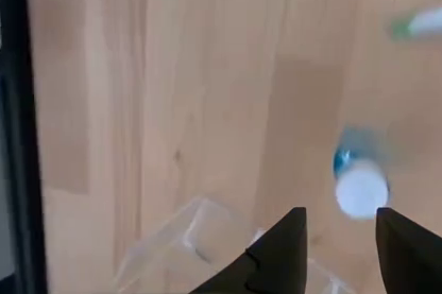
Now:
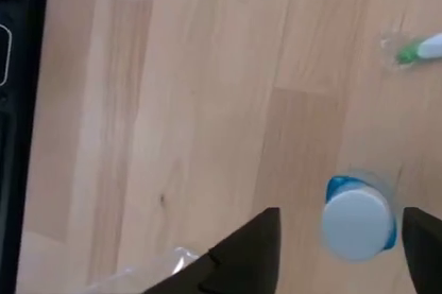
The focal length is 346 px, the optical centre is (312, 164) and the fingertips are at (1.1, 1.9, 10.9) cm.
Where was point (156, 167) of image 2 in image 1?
[169, 125]
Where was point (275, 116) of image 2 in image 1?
[280, 79]
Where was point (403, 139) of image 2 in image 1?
[394, 99]
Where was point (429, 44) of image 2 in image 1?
[420, 23]
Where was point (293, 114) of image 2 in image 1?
[297, 78]
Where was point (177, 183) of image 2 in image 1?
[192, 140]
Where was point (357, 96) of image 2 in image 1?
[355, 63]
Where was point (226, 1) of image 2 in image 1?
out of view
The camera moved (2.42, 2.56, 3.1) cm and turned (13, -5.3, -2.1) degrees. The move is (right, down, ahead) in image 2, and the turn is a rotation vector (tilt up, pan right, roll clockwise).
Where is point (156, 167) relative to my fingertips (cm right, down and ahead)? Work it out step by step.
In image 1: (169, 125)
Lens distortion: small
Corrected for the turn = (169, 125) rotated by (-13, 5.3, 2.1) degrees = (205, 199)
Shift in x = 205 - 156 = 49 px
Pixels from centre = 205 - 312 = -107 px
Depth = (focal length * move right - pixels from centre * move ahead) / shift = (346 * 2.42 - (-107) * 3.1) / 49 = (837.32 - (-331.7)) / 49 = 1169.02 / 49 = 23.9 cm
Right of the camera = (x - centre x) * depth / focal length = (156 - 312) * 23.9 / 346 = -10.8 cm
Down from the camera = (y - centre y) * depth / focal length = (167 - 164) * 23.9 / 346 = 0.2 cm
Offset = (right, down, depth) - fingertips = (-10.8, 0.2, 23.9) - (1.1, 1.9, 10.9) = (-11.9, -1.7, 13.0) cm
Would the fingertips close on that exact spot? no
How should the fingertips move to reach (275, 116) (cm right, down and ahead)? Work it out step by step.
In image 1: (280, 79)
Lens distortion: small
Corrected for the turn = (280, 79) rotated by (-13, 5.3, 2.1) degrees = (314, 159)
Shift in y = 159 - 116 = 43 px
Pixels from centre = 159 - 164 = -5 px
Depth = (focal length * move down - pixels from centre * move ahead) / shift = (346 * 2.56 - (-5) * 3.1) / 43 = (885.76 - (-15.5)) / 43 = 901.26 / 43 = 21.0 cm
Right of the camera = (x - centre x) * depth / focal length = (275 - 312) * 21.0 / 346 = -2.2 cm
Down from the camera = (y - centre y) * depth / focal length = (116 - 164) * 21.0 / 346 = -2.9 cm
Offset = (right, down, depth) - fingertips = (-2.2, -2.9, 21.0) - (1.1, 1.9, 10.9) = (-3.3, -4.8, 10.1) cm
Would the fingertips close on that exact spot? no
